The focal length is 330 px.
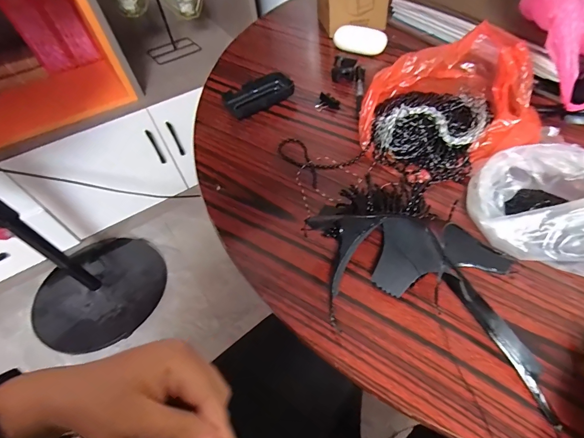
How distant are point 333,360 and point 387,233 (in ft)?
0.474

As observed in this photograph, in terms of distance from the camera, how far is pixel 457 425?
267mm

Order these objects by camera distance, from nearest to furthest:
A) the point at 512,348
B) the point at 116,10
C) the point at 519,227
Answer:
the point at 512,348 < the point at 519,227 < the point at 116,10

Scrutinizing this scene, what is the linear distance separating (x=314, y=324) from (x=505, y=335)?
0.177m

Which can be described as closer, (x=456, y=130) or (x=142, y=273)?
(x=456, y=130)

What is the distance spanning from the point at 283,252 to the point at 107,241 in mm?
1046

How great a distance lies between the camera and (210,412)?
230 millimetres

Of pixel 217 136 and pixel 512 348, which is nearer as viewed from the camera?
pixel 512 348

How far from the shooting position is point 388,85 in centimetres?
45.7

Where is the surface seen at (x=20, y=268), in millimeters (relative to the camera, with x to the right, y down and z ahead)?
(-776, 144, 1072)

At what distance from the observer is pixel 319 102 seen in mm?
529

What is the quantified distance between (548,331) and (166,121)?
1084 millimetres

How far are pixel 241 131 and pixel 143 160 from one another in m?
0.717

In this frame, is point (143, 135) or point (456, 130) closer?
point (456, 130)

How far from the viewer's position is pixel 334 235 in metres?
0.387

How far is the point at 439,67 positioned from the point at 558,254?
11.86 inches

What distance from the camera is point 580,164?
0.319 m

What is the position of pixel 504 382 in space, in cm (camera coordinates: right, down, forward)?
(19.2, 14.7, 28.0)

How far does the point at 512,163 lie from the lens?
0.363 m

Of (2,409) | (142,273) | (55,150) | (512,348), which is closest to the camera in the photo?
(2,409)

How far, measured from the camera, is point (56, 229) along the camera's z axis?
108.3 cm

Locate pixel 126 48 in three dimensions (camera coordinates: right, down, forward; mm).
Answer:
(-491, -515, 1078)

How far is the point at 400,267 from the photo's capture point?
330 mm
